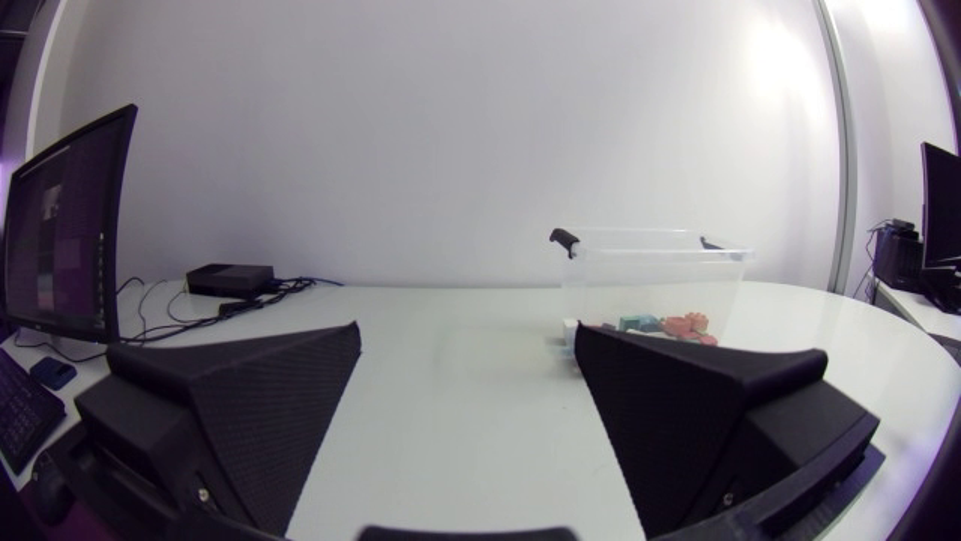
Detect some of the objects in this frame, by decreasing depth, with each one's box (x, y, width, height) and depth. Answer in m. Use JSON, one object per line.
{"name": "black cable", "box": [120, 277, 224, 69], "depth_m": 0.759}
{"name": "black box", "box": [186, 263, 87, 38], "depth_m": 0.669}
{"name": "pink object", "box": [662, 317, 30, 20], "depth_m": 0.384}
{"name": "clear plastic bin", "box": [551, 228, 203, 116], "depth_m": 0.367}

